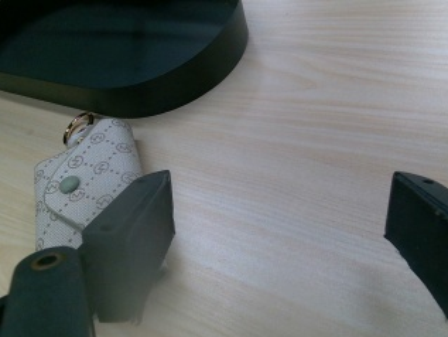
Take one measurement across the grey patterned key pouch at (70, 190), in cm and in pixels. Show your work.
Physical size ≈ 7.6 cm
Edges: (35, 231), (127, 126)
Size in pixels = sqrt((127 - 35)^2 + (231 - 126)^2) = 140 px
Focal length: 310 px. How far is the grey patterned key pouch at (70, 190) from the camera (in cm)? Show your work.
Distance = focal length * physical size / size in pixels = 310 * 7.6 / 140 = 16.8 cm
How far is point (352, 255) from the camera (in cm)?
13.9
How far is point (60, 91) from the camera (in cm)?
22.7
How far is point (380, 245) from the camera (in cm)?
13.9
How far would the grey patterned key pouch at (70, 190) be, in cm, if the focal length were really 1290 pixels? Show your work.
Distance = focal length * physical size / size in pixels = 1290 * 7.6 / 140 = 70.0 cm
